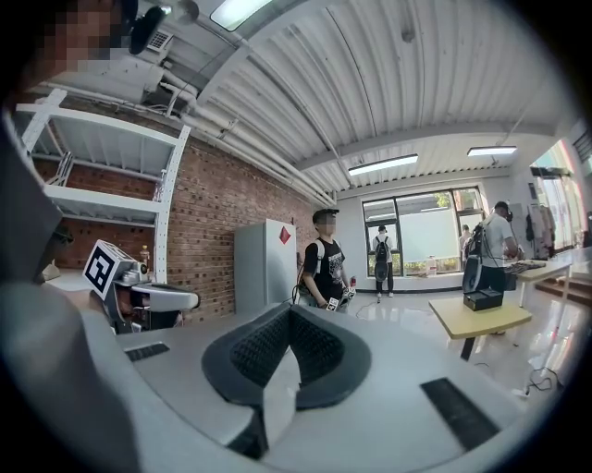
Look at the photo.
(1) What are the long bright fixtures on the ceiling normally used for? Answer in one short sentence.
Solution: They are used to light up the room.
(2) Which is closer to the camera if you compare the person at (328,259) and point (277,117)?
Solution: Looks like the person at (328,259).
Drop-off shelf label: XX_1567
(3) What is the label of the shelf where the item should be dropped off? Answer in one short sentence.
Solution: The drop-off shelf label is XX_1567.
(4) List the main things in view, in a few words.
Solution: People, shelves, brick wall, cabinet, tables, window, gripper
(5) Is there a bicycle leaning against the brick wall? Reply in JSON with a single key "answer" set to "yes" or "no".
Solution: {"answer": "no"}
